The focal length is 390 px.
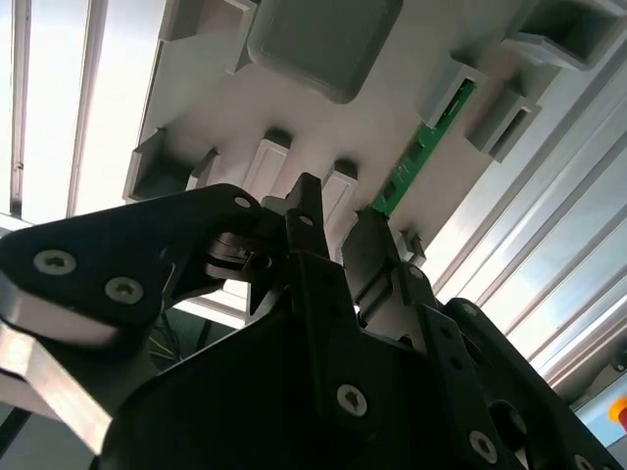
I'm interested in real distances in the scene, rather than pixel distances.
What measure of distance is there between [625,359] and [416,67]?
29.8 cm

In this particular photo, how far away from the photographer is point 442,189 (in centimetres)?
25.7

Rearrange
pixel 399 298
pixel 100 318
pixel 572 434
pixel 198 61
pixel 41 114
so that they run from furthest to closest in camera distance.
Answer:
pixel 41 114, pixel 198 61, pixel 399 298, pixel 572 434, pixel 100 318

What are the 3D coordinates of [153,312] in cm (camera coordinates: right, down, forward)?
(-2.9, 1.5, 7.0)

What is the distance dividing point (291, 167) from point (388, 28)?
6.51 inches

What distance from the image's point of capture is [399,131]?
0.777 ft

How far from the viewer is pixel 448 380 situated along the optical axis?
0.079 metres

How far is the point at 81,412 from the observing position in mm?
64

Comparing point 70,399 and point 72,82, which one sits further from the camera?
point 72,82

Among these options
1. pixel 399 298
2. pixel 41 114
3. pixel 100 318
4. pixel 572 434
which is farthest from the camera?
pixel 41 114

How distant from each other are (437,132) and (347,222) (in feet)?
0.285

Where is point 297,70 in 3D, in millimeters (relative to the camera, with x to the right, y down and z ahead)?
(-4, -38, 92)

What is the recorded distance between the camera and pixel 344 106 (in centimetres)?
23.0

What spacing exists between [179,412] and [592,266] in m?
0.328

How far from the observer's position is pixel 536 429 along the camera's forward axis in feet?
0.296

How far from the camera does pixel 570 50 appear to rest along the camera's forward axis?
0.188 meters

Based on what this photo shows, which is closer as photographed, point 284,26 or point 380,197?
point 284,26

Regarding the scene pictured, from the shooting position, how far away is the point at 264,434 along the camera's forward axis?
62 mm

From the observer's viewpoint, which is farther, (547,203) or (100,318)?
(547,203)

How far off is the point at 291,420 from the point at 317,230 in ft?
0.204

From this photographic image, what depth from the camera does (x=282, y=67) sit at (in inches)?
3.64

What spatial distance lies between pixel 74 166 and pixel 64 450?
1.459 m

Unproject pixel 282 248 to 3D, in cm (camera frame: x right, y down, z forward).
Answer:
(-0.8, 0.5, 11.1)
